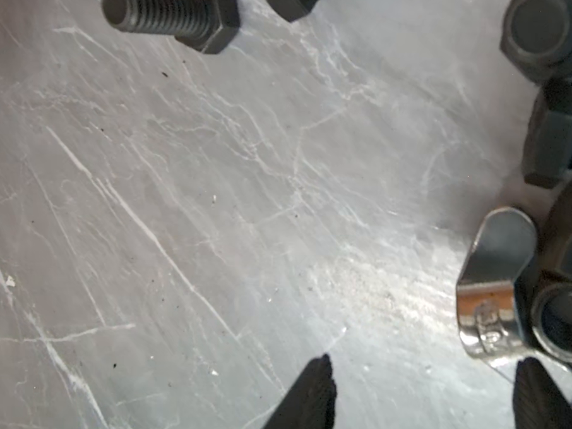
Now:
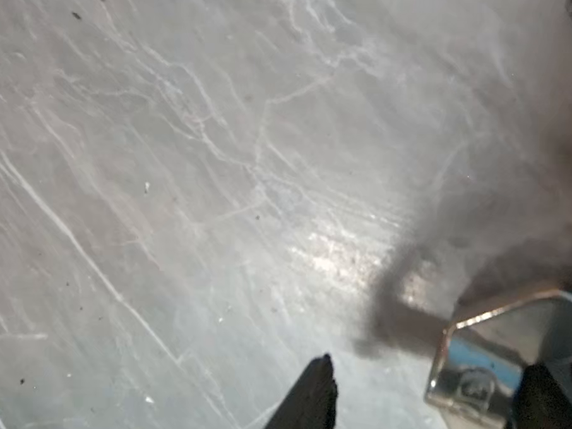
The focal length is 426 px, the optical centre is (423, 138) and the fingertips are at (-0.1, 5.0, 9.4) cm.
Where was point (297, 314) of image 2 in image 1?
[327, 290]
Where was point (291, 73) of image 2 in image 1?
[318, 106]
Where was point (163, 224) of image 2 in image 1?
[226, 226]
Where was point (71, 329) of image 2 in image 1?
[154, 318]
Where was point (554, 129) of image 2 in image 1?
[503, 135]
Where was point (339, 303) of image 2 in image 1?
[359, 279]
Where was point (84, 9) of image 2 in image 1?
[171, 69]
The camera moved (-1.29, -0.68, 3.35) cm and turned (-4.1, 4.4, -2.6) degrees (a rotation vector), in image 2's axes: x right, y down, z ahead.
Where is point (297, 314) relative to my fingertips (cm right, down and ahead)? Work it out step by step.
In image 1: (327, 290)
Lens distortion: small
Corrected for the turn = (327, 290) rotated by (4.1, -4.4, 2.6) degrees = (288, 254)
Disparity in y = 254 - 314 = -60 px
Pixels from centre = 254 - 138 = 116 px
Depth = (focal length · move down - pixels from centre · move ahead) / disparity = (426 · (-0.68) - 116 · 3.35) / (-60) = (-289.68 - 388.6) / (-60) = -678.28 / (-60) = 11.3 cm
Right of the camera ≈ -3.3 cm
Down from the camera ≈ 4.4 cm
Offset = (right, down, depth) - fingertips = (-3.3, 4.4, 11.3) - (-0.1, 5.0, 9.4) = (-3.2, -0.6, 1.9) cm
Between the fingers? no
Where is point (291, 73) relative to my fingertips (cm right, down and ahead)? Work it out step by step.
In image 1: (318, 106)
Lens distortion: small
Corrected for the turn = (318, 106) rotated by (4.1, -4.4, 2.6) degrees = (284, 68)
Disparity in x = 284 - 291 = -7 px, too small to triangulate
Estimated depth ≈ 9.9 cm
Right of the camera = (x - centre x) · depth / focal length = (291 - 423) · 9.9 / 426 = -3.1 cm
Down from the camera = (y - centre y) · depth / focal length = (73 - 138) · 9.9 / 426 = -1.5 cm
Offset = (right, down, depth) - fingertips = (-3.1, -1.5, 9.9) - (-0.1, 5.0, 9.4) = (-3.0, -6.5, 0.5) cm
Between the fingers? no
